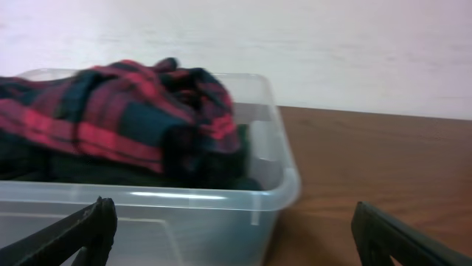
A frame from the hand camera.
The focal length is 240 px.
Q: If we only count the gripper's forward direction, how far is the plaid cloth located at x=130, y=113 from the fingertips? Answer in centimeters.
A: Something like 8.0cm.
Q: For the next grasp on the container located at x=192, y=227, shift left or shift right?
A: Left for the container.
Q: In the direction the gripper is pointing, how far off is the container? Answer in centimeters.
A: 6.8cm forward.
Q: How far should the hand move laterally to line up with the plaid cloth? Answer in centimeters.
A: Approximately 7.1cm left.
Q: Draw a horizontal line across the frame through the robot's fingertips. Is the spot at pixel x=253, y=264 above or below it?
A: In the frame, the spot at pixel x=253, y=264 is below the robot's fingertips.
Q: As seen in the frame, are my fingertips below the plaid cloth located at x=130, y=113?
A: Yes.
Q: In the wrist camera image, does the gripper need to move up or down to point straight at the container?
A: Direction: down.
